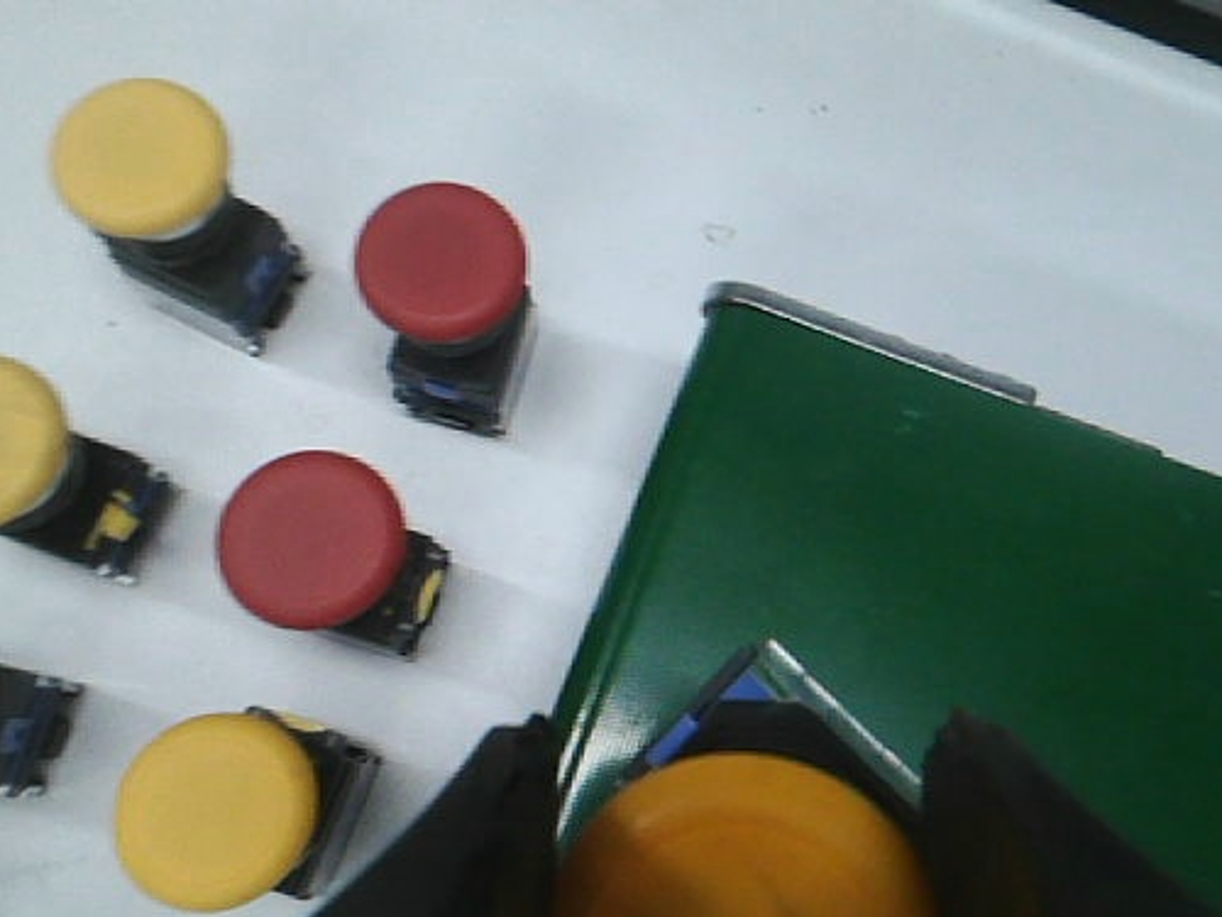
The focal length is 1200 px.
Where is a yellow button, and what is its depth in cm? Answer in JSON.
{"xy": [218, 800], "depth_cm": 23.8}
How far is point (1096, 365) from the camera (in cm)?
36.3
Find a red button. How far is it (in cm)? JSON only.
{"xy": [441, 250], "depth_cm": 26.9}
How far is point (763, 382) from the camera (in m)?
0.276
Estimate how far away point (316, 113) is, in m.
0.354
